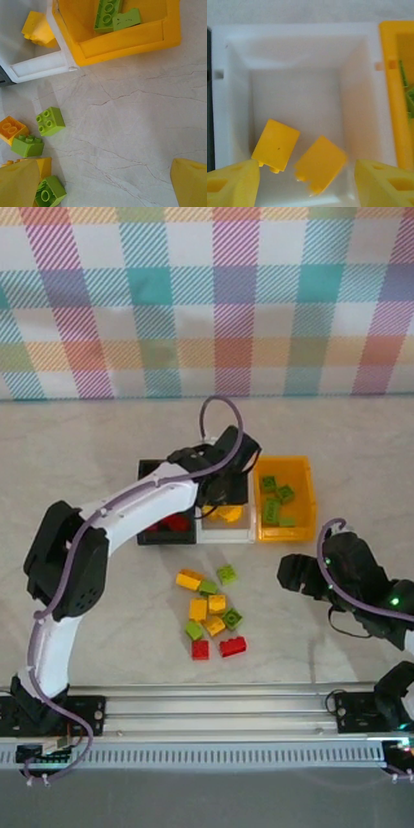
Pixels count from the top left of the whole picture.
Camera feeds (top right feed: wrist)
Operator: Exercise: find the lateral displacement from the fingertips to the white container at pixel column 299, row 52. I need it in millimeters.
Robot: 5 mm left
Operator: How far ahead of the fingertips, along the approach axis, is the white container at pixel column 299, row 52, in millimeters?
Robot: about 82 mm
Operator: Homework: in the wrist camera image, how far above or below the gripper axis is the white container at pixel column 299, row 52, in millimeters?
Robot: 49 mm up
